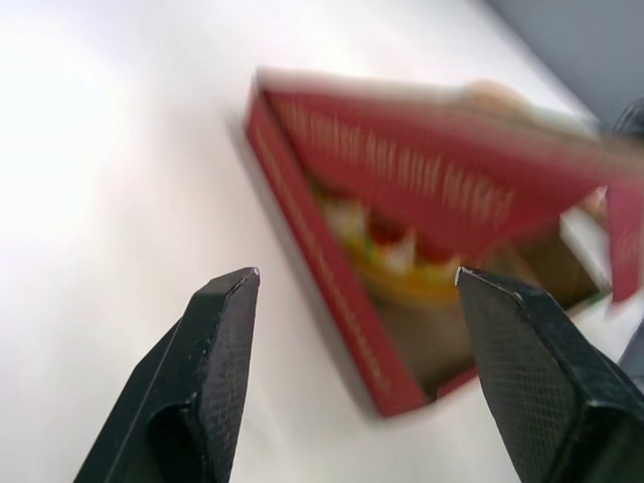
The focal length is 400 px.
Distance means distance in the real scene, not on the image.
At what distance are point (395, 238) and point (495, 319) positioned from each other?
149mm

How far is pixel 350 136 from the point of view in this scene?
0.199m

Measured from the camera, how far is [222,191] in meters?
0.263

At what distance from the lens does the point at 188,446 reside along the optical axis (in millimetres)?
60

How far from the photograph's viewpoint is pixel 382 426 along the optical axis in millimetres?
219

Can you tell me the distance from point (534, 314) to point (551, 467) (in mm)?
24

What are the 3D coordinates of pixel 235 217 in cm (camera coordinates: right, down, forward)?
(-5.4, -1.4, 25.7)

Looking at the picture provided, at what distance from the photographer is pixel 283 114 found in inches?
9.56

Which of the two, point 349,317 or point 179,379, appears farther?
point 349,317

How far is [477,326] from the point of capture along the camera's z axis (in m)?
0.094

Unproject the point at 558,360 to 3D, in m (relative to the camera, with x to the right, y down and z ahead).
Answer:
(0.037, 0.019, 0.062)

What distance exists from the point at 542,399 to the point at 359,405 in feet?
0.557

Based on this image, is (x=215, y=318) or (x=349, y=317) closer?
(x=215, y=318)

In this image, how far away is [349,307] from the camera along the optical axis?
222 millimetres

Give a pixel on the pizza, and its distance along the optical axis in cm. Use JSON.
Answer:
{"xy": [393, 252], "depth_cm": 23.1}

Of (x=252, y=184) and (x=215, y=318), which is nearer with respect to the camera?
(x=215, y=318)

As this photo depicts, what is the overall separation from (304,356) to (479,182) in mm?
135

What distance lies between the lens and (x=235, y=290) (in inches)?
3.25
